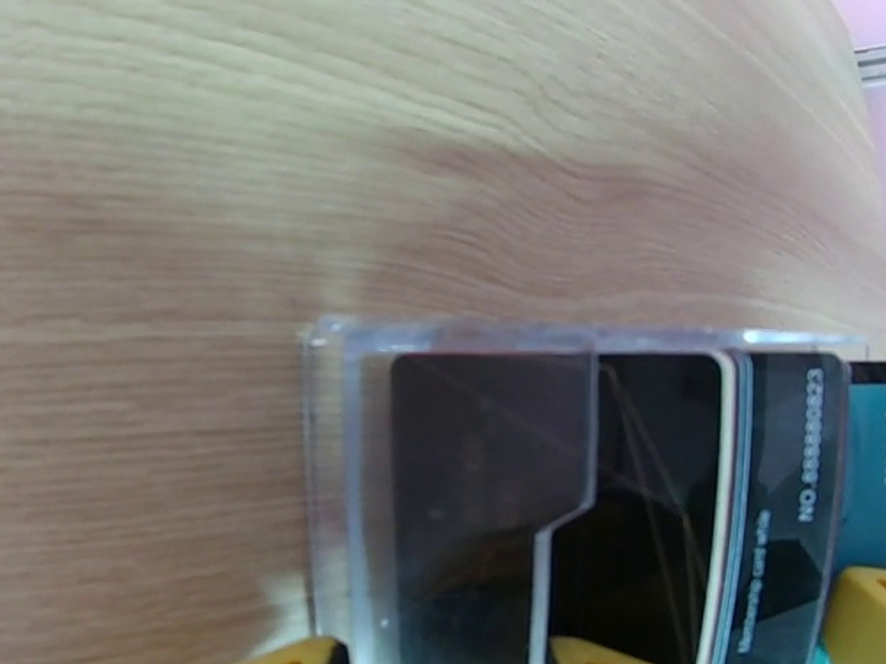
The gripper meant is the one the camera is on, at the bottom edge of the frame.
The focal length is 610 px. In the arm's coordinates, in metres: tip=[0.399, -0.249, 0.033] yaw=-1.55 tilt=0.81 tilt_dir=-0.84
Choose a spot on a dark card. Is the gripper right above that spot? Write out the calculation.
Dark card: pixel (472, 519)
Going straight down, the gripper lands at: (446, 662)
Error right in the picture: about 0.000 m
Error up in the picture: about 0.026 m
Picture right, in the arm's axes = (cos(yaw), sin(yaw)) = (cos(-1.55), sin(-1.55)) = (0.021, -1.000)
Picture up, in the arm's axes = (-sin(yaw), cos(yaw)) = (1.000, 0.021)
Move = error right * picture right + error up * picture up = 0.000 * (0.021, -1.000) + 0.026 * (1.000, 0.021) = (0.026, 0.001) m
Target = tip + move = (0.399, -0.249) + (0.026, 0.001) = (0.425, -0.248) m
Distance to move = sqrt(0.026^2 + 0.001^2) = 0.026 m
Lined up (within 0.02 m)? 0.026 >= 0.02, so no
